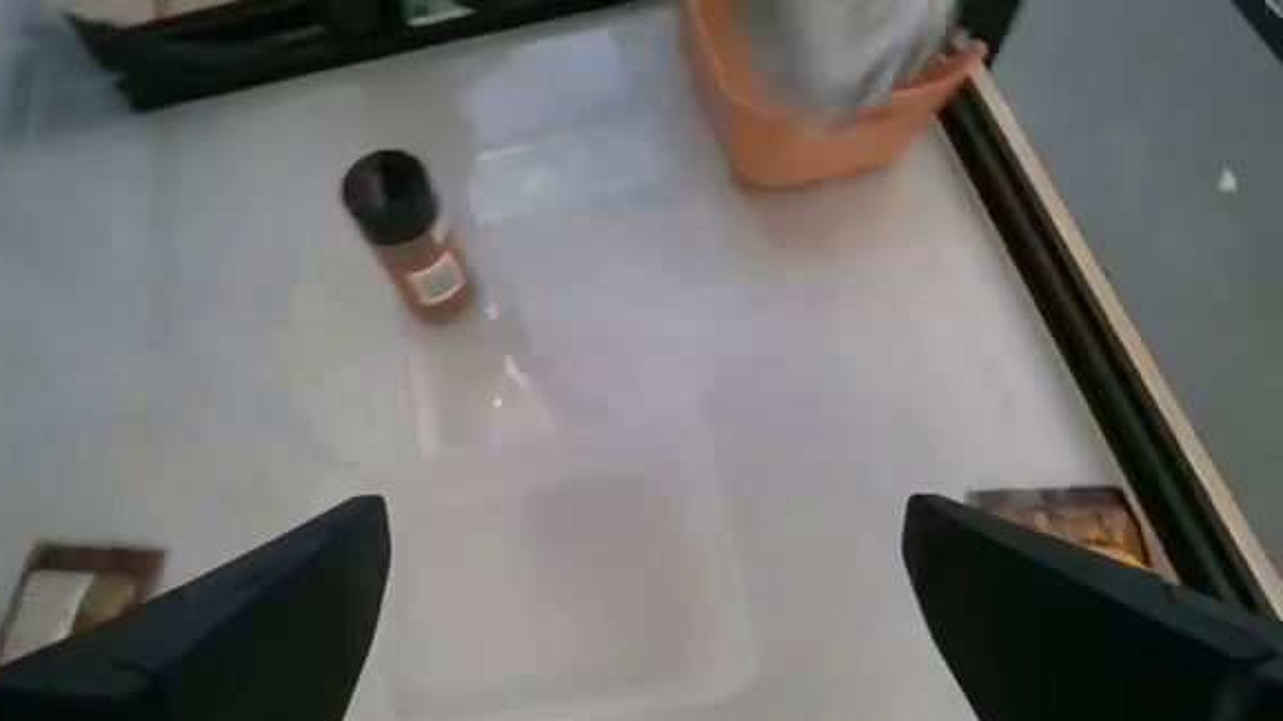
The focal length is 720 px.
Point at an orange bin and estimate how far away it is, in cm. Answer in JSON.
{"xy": [791, 147], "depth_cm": 40.9}
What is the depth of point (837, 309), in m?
0.42
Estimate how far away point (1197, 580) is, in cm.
34.6
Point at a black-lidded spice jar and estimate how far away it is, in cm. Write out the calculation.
Position in the image: (387, 191)
Opposite edges: (375, 253), (443, 220)
Apparent size = √((443 - 375)² + (253 - 220)²) = 76 px
Real size ≈ 3.9 cm
Depth = focal length · real size / apparent size = 720 · 3.9 / 76 = 36.9 cm
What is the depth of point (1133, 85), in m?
1.50
